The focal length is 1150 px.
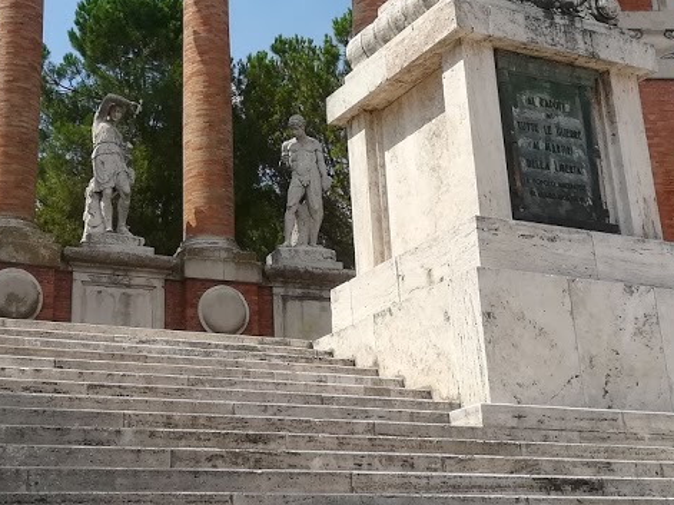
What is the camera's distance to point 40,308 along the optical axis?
16032 millimetres

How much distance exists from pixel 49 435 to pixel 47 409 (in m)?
0.45

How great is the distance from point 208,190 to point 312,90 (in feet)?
36.1

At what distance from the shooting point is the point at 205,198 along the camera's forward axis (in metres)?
18.3

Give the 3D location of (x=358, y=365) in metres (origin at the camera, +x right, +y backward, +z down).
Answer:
(0.17, -9.34, 0.89)

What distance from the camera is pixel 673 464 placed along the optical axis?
6.88m

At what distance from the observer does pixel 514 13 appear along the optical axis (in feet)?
29.4

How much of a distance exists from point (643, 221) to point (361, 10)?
499 inches

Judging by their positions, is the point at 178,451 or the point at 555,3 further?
the point at 555,3

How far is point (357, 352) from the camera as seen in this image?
9430mm

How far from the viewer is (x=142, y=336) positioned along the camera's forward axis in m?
9.85

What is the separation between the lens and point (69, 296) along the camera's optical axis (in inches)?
646

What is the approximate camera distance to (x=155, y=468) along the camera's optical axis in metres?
5.51

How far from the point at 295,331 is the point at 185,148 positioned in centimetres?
378

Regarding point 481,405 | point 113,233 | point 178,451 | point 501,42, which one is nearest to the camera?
point 178,451

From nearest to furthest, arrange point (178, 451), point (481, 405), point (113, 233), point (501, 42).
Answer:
point (178, 451), point (481, 405), point (501, 42), point (113, 233)

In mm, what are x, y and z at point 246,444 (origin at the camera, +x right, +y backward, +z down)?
(-484, -6266, 1016)

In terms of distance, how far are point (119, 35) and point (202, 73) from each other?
1290 centimetres

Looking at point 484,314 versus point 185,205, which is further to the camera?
point 185,205

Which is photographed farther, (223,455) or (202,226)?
(202,226)

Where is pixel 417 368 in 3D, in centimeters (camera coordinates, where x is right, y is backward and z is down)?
(59, -857, 84)

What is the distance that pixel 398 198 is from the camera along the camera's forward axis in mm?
9661

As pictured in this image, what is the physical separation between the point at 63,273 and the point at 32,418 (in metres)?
10.5
